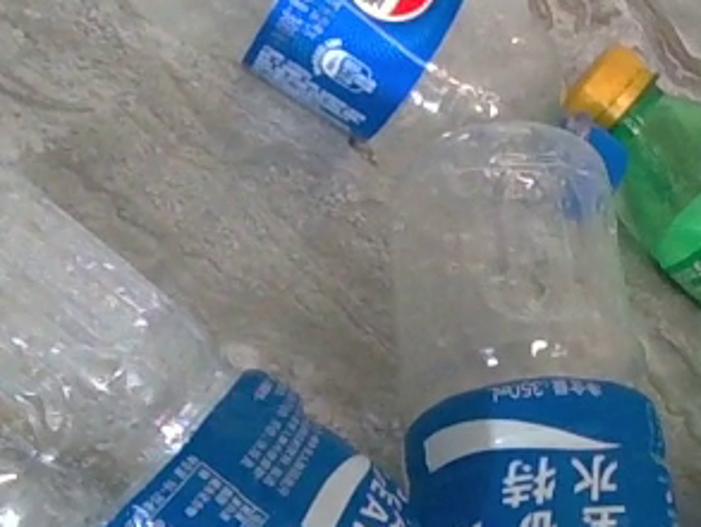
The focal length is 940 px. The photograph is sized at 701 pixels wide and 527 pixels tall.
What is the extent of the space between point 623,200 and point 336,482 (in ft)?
0.576

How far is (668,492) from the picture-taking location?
20.7cm

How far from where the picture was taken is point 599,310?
8.79 inches

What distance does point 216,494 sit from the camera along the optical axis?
0.164 meters

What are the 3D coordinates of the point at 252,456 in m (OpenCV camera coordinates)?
(-0.017, 0.034, 0.169)

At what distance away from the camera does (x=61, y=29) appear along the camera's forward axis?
0.273m

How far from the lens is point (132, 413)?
0.176 meters

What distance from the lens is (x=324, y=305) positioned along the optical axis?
10.40 inches

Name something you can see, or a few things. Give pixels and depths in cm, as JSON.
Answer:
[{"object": "yellow cap", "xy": [611, 85], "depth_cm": 29.0}]

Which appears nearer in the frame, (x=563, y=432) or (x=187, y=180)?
(x=563, y=432)

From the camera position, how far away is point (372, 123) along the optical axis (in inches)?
10.42

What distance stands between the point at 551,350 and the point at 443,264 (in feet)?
0.110

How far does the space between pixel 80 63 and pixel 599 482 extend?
0.177 meters

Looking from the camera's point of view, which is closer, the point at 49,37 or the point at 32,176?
the point at 32,176

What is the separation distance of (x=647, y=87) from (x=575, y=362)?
0.121m

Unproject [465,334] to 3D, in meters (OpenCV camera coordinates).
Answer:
(0.027, 0.017, 0.218)

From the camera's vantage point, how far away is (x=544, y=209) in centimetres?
23.1

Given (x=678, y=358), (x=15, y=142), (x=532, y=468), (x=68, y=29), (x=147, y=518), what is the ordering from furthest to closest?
(x=678, y=358) > (x=68, y=29) > (x=15, y=142) > (x=532, y=468) > (x=147, y=518)
